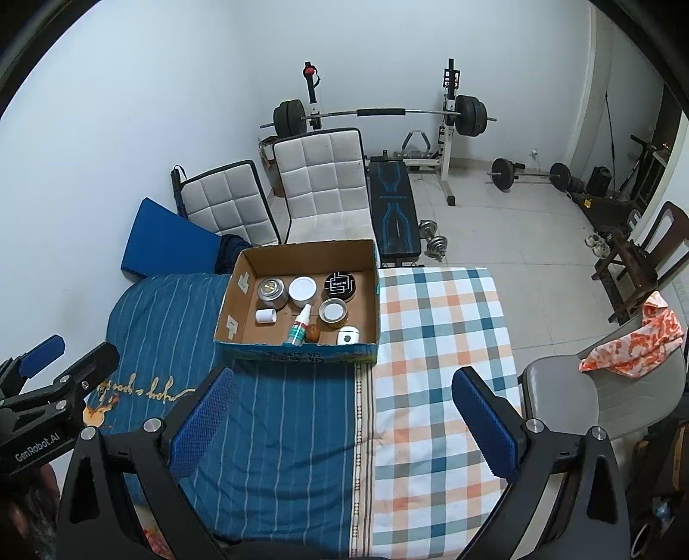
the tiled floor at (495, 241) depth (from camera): 1600mm.
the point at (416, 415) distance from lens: 468mm.
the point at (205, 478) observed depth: 417mm.
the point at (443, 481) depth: 385mm.
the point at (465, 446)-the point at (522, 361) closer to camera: The point at (465, 446).
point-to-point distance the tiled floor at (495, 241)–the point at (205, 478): 1958mm.
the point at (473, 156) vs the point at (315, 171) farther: The point at (473, 156).
